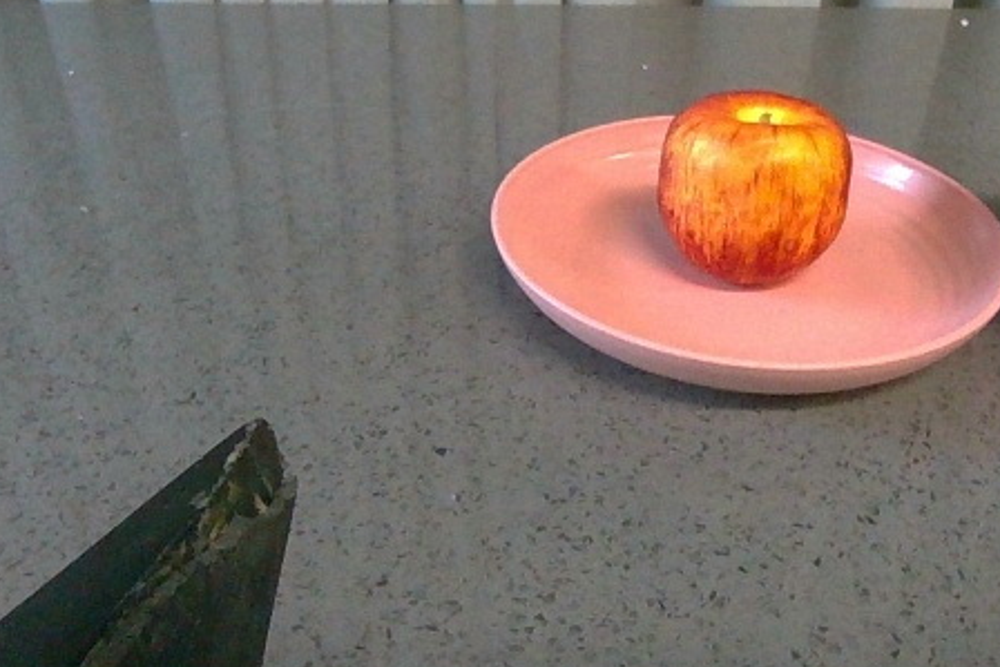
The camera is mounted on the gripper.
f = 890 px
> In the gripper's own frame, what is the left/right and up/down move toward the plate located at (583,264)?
The gripper should go 0.001 m right and 0.109 m down.
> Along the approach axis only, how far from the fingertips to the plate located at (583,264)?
The plate located at (583,264): 0.216 m.
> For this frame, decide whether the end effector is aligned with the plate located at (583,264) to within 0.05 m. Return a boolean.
False
